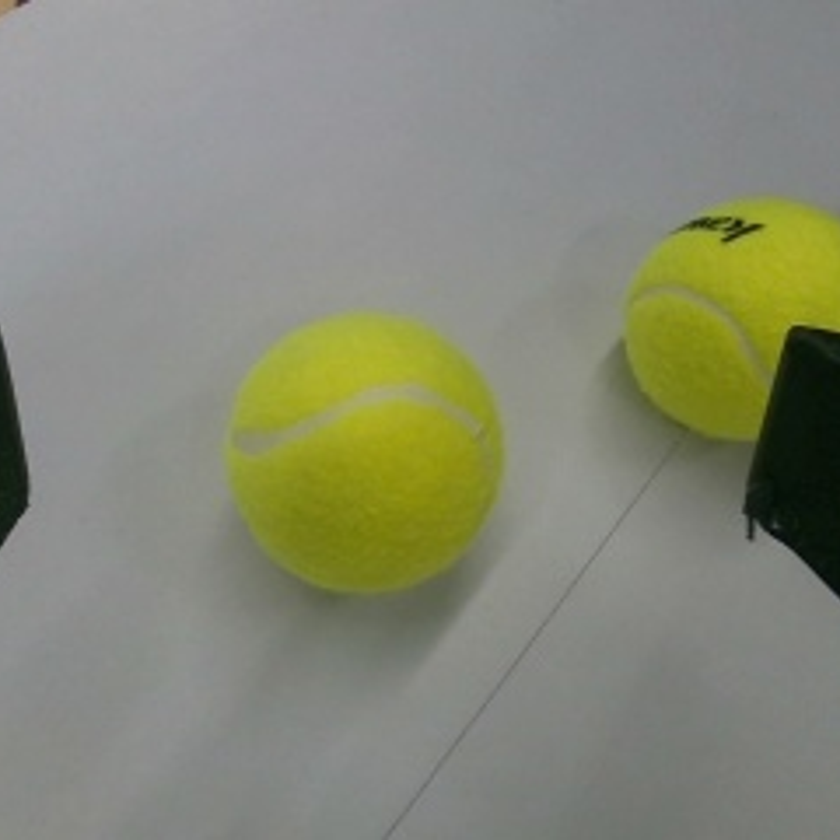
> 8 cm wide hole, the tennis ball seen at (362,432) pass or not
yes
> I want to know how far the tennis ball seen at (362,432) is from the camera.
~15.4 cm
